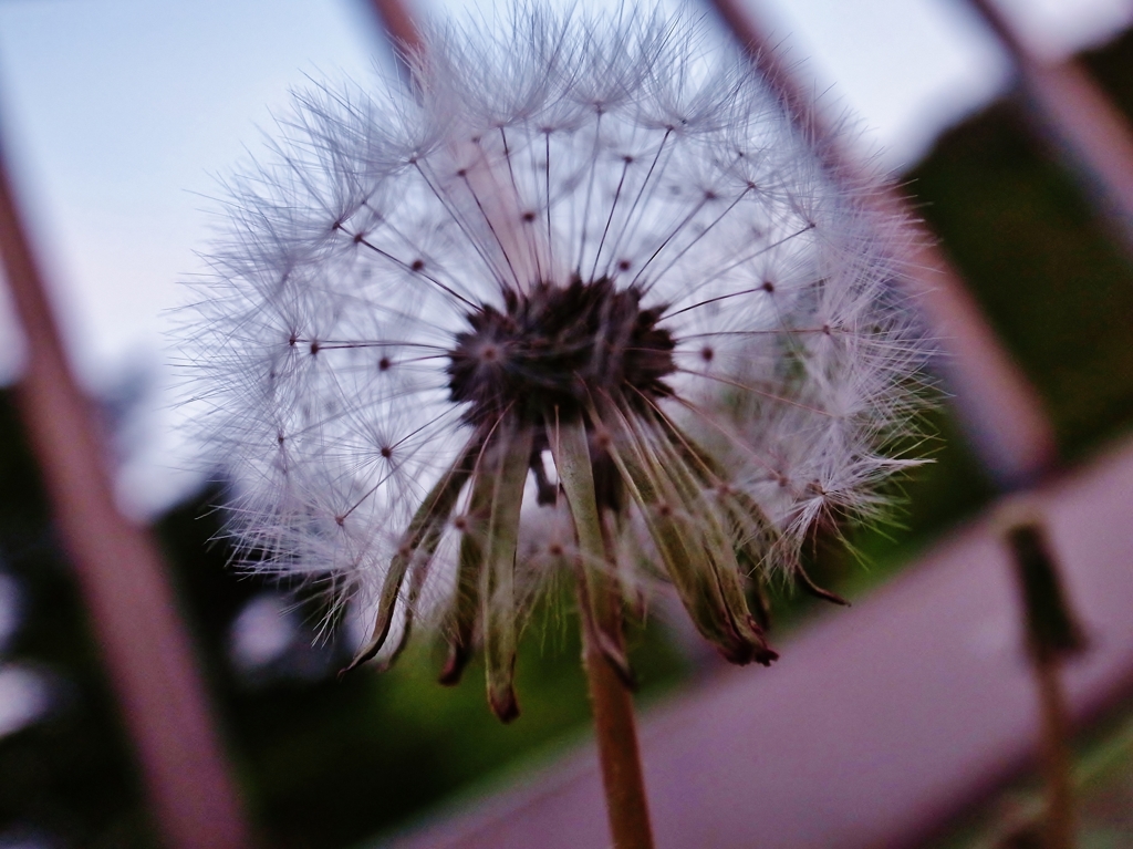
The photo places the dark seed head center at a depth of 0.06 m.
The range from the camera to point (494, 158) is 0.07 m.
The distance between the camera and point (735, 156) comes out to 0.07 m.
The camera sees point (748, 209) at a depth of 0.07 m.
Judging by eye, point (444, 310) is 0.07 m from the camera.
